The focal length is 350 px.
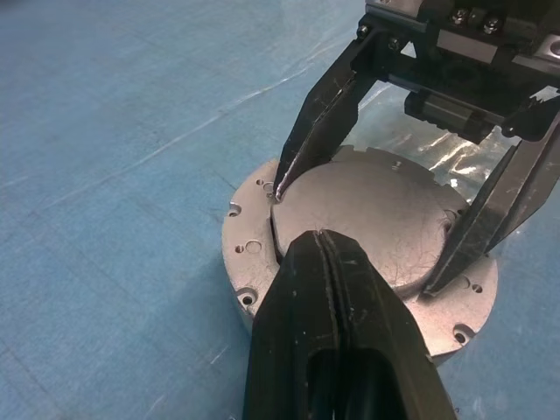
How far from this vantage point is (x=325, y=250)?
0.085m

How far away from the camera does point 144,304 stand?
0.139 meters

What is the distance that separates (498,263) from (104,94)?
0.252 m

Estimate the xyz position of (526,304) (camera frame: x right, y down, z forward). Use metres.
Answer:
(0.103, 0.038, 0.143)

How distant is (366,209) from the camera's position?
11.7 centimetres

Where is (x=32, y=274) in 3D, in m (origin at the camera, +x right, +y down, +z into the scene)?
(-0.107, 0.026, 0.147)

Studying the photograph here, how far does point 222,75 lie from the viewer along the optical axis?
24.5cm

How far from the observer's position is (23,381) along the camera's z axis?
0.121 meters

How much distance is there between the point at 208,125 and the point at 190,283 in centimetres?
10.6

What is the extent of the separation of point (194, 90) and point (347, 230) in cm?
17.0

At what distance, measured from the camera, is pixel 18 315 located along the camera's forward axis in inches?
5.34

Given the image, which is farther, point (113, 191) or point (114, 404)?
point (113, 191)

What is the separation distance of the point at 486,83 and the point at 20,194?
0.716 feet

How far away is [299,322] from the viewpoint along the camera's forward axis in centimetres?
6.3

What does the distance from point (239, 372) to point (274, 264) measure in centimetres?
4.5

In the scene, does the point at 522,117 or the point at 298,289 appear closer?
the point at 298,289

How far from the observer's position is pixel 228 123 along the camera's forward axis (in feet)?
0.695

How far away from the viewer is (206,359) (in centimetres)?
12.7

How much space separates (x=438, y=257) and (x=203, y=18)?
29.7cm

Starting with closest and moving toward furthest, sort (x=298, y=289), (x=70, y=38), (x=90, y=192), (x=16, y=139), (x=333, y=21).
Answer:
(x=298, y=289), (x=90, y=192), (x=16, y=139), (x=70, y=38), (x=333, y=21)

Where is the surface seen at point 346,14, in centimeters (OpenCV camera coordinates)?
(6.1, -18.6, 31.6)

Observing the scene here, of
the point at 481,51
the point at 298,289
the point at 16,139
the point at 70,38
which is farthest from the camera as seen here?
the point at 70,38

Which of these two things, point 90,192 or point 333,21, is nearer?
point 90,192
